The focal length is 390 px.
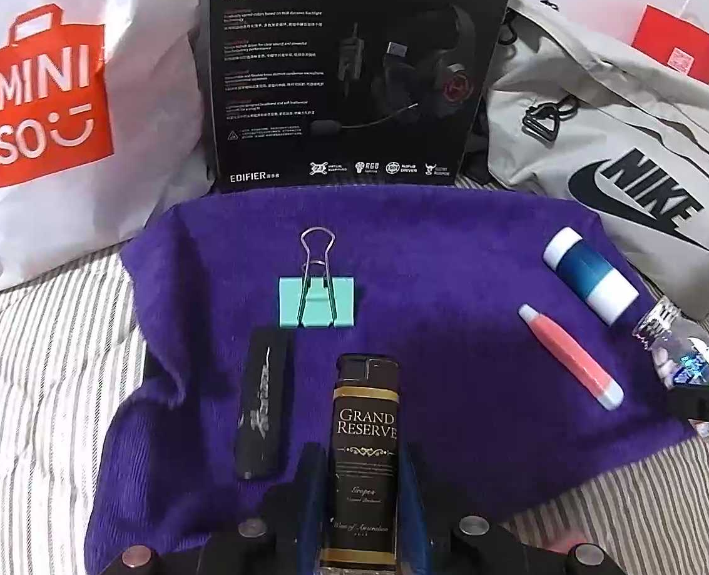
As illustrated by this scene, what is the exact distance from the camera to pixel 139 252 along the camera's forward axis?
0.203 m

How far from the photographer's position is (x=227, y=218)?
0.235m

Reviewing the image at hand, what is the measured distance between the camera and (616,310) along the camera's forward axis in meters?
0.223

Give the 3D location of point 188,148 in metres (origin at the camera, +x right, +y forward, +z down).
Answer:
(-0.120, 0.252, -0.107)

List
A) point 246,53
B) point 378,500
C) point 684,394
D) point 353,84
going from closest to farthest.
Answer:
point 378,500 → point 684,394 → point 246,53 → point 353,84

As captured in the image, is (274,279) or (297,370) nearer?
(297,370)

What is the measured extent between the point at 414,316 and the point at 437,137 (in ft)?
0.557

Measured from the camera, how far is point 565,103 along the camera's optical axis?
0.276 m

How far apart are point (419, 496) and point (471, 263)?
208 millimetres

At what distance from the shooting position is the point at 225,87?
234mm

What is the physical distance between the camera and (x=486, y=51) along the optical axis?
24.9 centimetres

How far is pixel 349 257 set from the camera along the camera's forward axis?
25.2cm

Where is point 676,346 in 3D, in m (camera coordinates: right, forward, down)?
(0.162, 0.142, 0.021)

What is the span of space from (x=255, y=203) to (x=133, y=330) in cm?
11.0

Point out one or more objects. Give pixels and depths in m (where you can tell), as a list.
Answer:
- blue-and-white bottle (591,275): 0.237 m
- flat black case (263,404): 0.166 m
- Grand Reserve lighter (365,459): 0.109 m
- pink tube (570,357): 0.206 m
- white Miniso bag (47,97)
- teal binder clip (316,300): 0.210 m

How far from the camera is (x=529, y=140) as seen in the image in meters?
0.296

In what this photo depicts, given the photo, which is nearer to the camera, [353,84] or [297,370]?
[297,370]

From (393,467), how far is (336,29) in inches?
10.29
